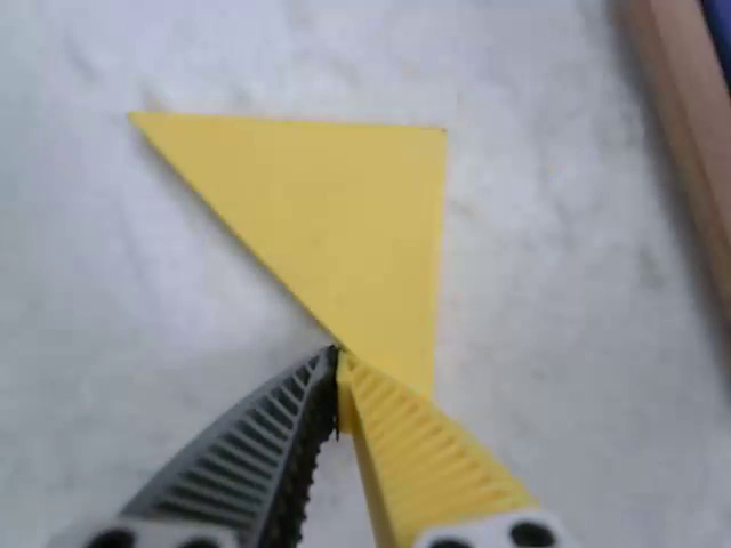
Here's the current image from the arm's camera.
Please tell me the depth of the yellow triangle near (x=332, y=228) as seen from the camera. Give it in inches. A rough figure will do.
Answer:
Around 5 in.
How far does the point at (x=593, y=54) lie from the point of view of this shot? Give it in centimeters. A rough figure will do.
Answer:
About 12 cm from the camera.
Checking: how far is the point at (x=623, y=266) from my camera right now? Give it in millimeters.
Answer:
Maybe 123 mm.
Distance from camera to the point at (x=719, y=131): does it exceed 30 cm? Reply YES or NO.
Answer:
NO
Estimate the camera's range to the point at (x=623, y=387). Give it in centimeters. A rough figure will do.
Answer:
Its depth is about 13 cm.
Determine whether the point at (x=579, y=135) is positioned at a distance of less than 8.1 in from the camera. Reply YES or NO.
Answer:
YES
